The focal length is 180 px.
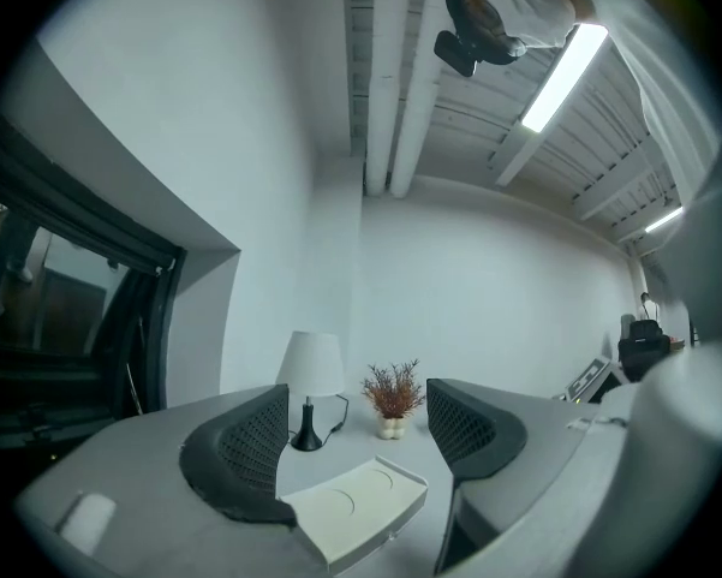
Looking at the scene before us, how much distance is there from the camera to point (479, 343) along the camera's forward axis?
122.2 cm

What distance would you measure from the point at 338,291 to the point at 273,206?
1.958 feet

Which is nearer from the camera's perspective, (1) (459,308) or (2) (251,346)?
(2) (251,346)

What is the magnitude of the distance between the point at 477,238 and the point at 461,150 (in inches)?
35.97

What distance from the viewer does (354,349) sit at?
3.938 feet

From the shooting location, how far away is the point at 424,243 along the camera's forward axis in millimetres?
1392

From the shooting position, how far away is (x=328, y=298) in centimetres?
107.9

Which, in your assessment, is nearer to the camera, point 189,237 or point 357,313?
point 189,237

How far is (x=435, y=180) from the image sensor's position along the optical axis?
1.457 metres

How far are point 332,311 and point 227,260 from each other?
655 mm

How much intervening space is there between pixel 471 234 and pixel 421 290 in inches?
28.29

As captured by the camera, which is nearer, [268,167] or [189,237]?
[189,237]

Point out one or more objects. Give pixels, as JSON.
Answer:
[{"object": "box", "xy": [357, 506]}]

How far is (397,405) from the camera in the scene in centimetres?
52.2

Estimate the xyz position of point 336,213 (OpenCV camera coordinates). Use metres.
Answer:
(-0.167, -0.537, 1.218)

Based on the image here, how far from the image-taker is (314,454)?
0.397 meters

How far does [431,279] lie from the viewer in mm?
1326

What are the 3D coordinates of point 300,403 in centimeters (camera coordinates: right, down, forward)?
(-27.4, 53.2, 73.5)
